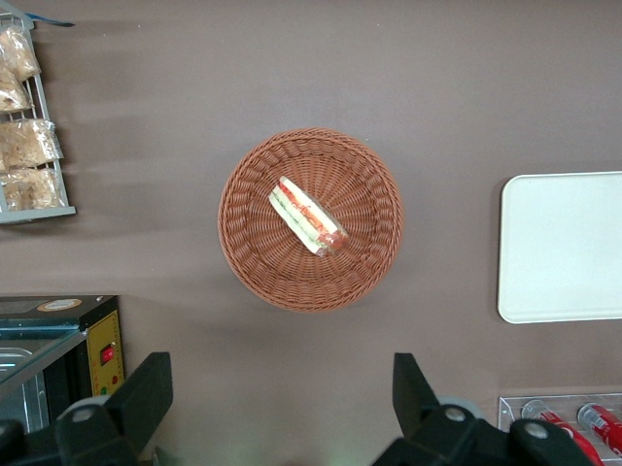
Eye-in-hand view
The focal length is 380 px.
I want to know how far the surface at (495, 69) is from the camera.
Approx. 23.2 inches.
What depth would a depth sensor at the camera report for the surface at (331, 289)?
Approx. 23.6 inches.
Looking at this photo, what's the depth of the surface at (594, 310)?
Approx. 25.7 inches.
What's the as-the-crow-flies distance from the surface at (594, 310) to the surface at (599, 190)?
Approx. 8.2 inches.
